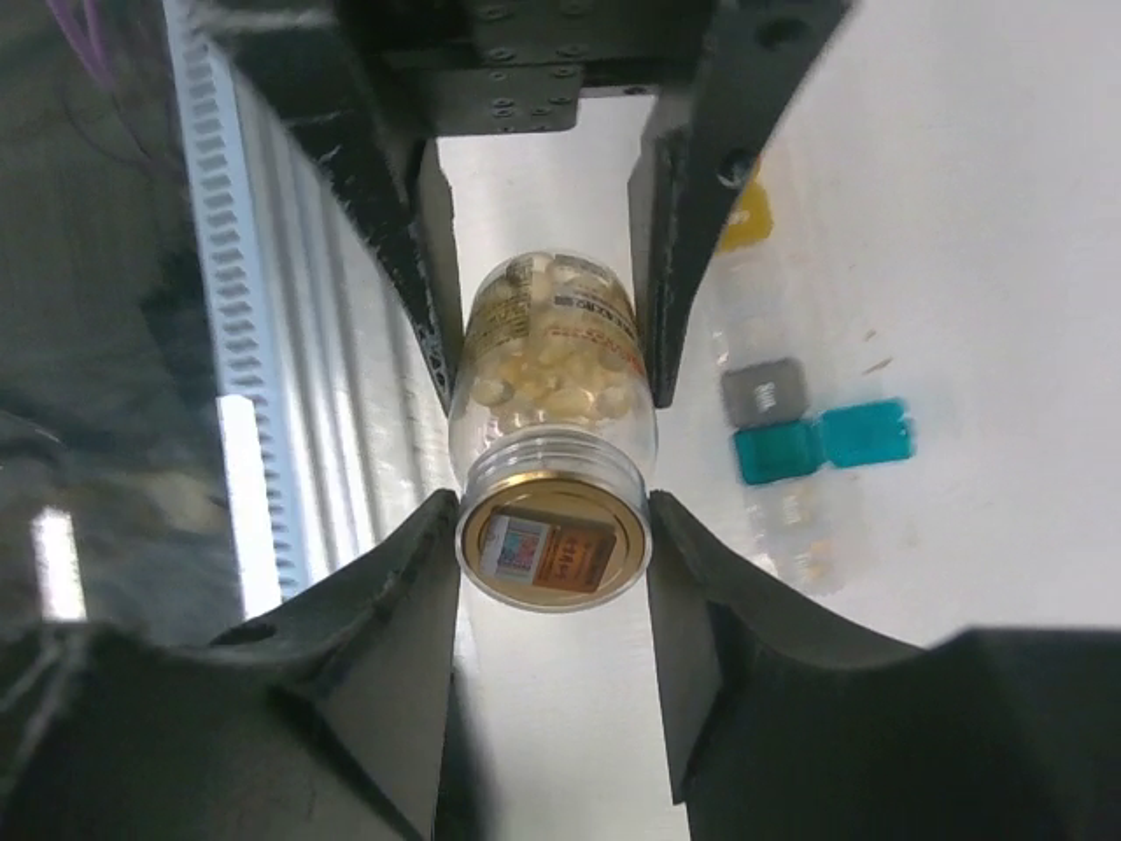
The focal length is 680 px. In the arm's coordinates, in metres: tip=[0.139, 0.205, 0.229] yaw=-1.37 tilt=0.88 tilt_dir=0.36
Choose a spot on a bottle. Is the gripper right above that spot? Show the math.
Bottle: at (550, 428)
Spot straight below the gripper: (556, 506)
Error right in the picture ≈ 0.000 m
Error up in the picture ≈ 0.017 m
Picture right, in the arm's axes = (cos(yaw), sin(yaw)) = (cos(-1.37), sin(-1.37)) = (0.199, -0.980)
Picture up, in the arm's axes = (-sin(yaw), cos(yaw)) = (0.980, 0.199)
Move = error right * picture right + error up * picture up = 0.000 * (0.199, -0.980) + 0.017 * (0.980, 0.199) = (0.017, 0.003) m
Target = tip + move = (0.139, 0.205) + (0.017, 0.003) = (0.156, 0.208) m
Distance to move = sqrt(0.017^2 + 0.003^2) = 0.017 m
Lined up (within 0.02 m)? 0.017 < 0.02, so yes
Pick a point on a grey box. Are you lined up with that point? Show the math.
Grey box: at (764, 395)
Spot straight below the gripper: (556, 506)
Error right in the picture ≈ 0.062 m
Error up in the picture ≈ 0.029 m
Picture right, in the arm's axes = (cos(yaw), sin(yaw)) = (cos(-1.37), sin(-1.37)) = (0.199, -0.980)
Picture up, in the arm's axes = (-sin(yaw), cos(yaw)) = (0.980, 0.199)
Move = error right * picture right + error up * picture up = 0.062 * (0.199, -0.980) + 0.029 * (0.980, 0.199) = (0.041, -0.055) m
Target = tip + move = (0.139, 0.205) + (0.041, -0.055) = (0.180, 0.150) m
Distance to move = sqrt(0.041^2 + (-0.055)^2) = 0.069 m
Lined up (within 0.02 m)? 0.069 >= 0.02, so no
